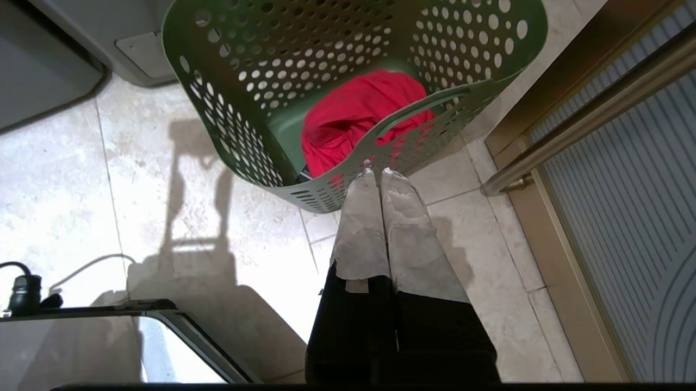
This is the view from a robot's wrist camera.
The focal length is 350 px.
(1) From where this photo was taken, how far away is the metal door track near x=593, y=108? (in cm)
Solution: About 31.1 cm from the camera.
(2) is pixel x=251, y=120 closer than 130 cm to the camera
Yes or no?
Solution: yes
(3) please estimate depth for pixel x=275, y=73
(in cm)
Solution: The camera is 57.5 cm from pixel x=275, y=73.
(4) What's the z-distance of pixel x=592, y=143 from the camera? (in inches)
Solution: Roughly 16.9 in from the viewpoint.
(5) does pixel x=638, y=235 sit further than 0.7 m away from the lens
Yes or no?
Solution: no
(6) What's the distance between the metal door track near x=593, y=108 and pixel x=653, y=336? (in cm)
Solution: Close to 30.8 cm.
